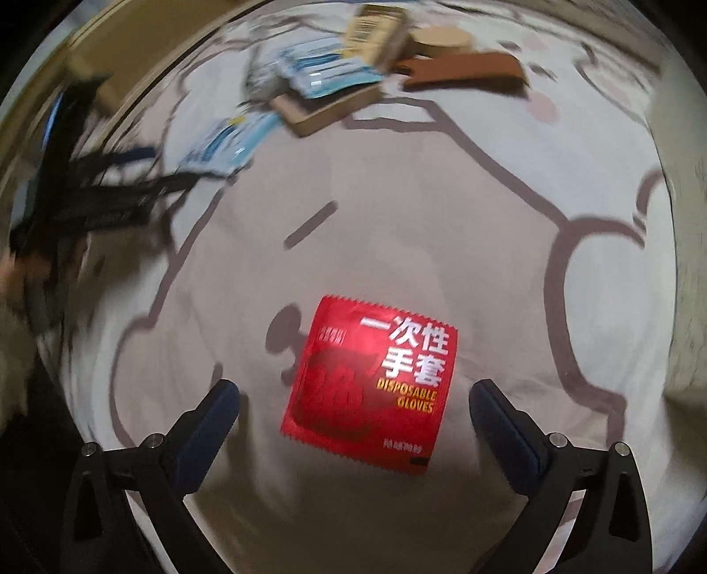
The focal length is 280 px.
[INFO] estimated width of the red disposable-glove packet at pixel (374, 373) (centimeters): 5.9
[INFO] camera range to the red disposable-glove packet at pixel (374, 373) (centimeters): 9.8
